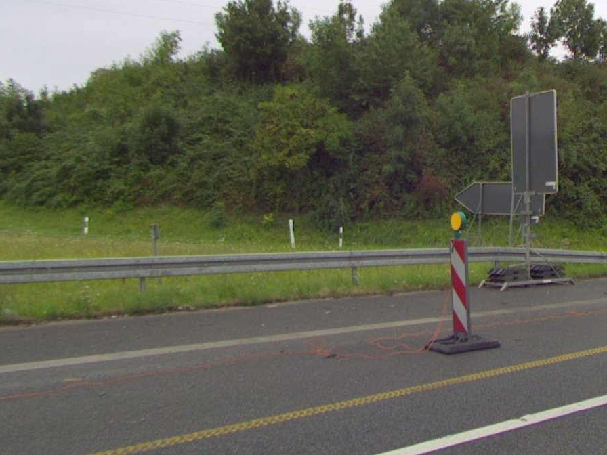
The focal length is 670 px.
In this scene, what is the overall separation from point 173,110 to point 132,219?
655 cm

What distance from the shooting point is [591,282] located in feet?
45.1

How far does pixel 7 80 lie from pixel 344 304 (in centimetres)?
5060

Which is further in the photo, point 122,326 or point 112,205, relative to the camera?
point 112,205

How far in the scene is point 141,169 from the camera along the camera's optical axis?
37.7 metres

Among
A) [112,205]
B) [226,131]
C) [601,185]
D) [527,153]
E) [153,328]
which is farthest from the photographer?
[226,131]

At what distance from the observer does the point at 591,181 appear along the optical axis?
33.0 metres

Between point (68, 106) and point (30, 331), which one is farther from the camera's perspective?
point (68, 106)

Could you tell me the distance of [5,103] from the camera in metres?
46.3

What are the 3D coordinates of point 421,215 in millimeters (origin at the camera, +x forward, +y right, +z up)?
(32947, 5863, 554)

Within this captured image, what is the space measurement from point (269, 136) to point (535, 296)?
23.5m

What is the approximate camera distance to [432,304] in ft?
34.9

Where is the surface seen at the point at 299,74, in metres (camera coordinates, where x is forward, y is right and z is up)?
(43.42, -0.17, 9.45)

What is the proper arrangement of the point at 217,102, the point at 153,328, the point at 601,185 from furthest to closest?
the point at 217,102
the point at 601,185
the point at 153,328

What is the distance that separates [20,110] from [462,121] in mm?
29056

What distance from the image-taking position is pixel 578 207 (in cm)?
3249

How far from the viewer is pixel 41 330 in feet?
28.7

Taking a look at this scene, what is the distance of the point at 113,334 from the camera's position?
27.7 ft

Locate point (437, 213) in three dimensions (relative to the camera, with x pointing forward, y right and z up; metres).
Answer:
(32.76, 6.64, 0.65)

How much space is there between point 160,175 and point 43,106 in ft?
48.4

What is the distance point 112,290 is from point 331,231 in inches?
851

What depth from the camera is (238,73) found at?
155 feet

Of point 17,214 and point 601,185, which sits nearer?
point 601,185
